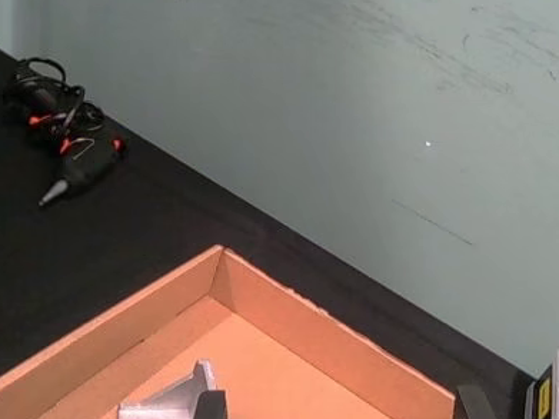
How far back from the lens is the spot at pixel (495, 19), in mm? Just the number.
612

Measure how much further back the spot at pixel (177, 3) is relative to the spot at pixel (433, 130). (in mm) Just the number.
135

Compute the depth of the spot at pixel (156, 265) in camera coordinates. (in mm) Just the number.
399

